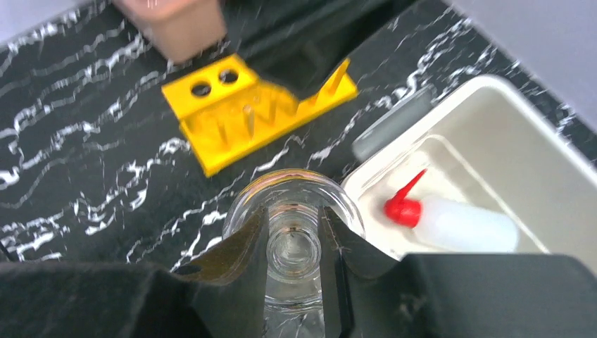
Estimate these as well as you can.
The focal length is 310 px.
Question: Say the depth of the spot at pixel [37, 209].
Answer: Approx. 34.7 cm.

Question: Can you tell me whether the spot at pixel [379, 40] or the spot at pixel [115, 124] is closer to the camera?
Answer: The spot at pixel [115, 124].

Question: What's the as-the-crow-flies distance from the spot at pixel [573, 60] to the spot at pixel [150, 190]?
Answer: Approx. 61.4 cm.

Question: What depth would a depth sensor at the camera report for the spot at pixel [150, 190]?
Answer: Approx. 36.8 cm.

